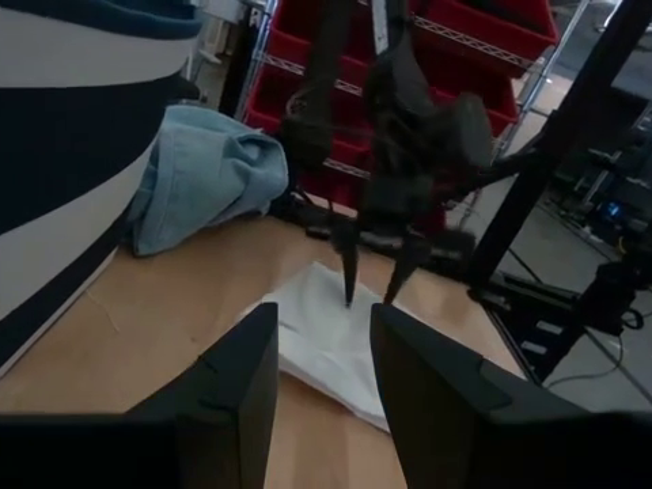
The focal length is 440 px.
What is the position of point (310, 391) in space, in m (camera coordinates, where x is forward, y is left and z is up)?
(0.392, 0.015, -0.132)

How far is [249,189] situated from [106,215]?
0.769 ft

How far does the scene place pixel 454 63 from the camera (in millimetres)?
2034

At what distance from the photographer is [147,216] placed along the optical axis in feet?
1.490

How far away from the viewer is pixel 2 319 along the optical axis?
9.08 inches

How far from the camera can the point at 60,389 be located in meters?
0.292

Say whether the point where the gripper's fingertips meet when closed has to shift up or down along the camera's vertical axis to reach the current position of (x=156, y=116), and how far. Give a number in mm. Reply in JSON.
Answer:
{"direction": "up", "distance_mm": 119}

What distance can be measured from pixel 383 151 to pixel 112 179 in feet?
0.992

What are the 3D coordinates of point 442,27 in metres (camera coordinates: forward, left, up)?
(1.894, -0.482, 0.909)

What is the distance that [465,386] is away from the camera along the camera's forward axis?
67 millimetres

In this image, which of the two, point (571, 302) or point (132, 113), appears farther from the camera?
point (571, 302)

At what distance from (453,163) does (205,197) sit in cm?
27.1

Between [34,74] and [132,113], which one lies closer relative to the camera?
[34,74]

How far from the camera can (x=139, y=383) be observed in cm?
32.4

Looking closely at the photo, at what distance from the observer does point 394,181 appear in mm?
477

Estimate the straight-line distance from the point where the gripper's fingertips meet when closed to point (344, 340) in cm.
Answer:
36.6

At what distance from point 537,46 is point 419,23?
49.3 cm

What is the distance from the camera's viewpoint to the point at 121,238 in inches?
17.48

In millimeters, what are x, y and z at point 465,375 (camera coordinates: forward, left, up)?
(71, -22, -21)

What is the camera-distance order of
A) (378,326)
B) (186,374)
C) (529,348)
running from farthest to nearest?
(529,348)
(378,326)
(186,374)

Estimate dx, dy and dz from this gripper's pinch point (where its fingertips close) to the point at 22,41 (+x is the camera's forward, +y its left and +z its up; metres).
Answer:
(0.035, 0.107, 0.092)

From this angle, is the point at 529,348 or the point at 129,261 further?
the point at 529,348

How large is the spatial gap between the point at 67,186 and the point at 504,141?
2.155 meters

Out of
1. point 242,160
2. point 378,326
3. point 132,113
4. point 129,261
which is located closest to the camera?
point 378,326

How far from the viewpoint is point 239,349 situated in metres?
0.077

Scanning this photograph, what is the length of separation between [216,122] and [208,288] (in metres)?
0.252

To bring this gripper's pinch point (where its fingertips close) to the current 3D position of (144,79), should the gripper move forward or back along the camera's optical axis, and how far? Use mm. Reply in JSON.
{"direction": "forward", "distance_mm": 145}
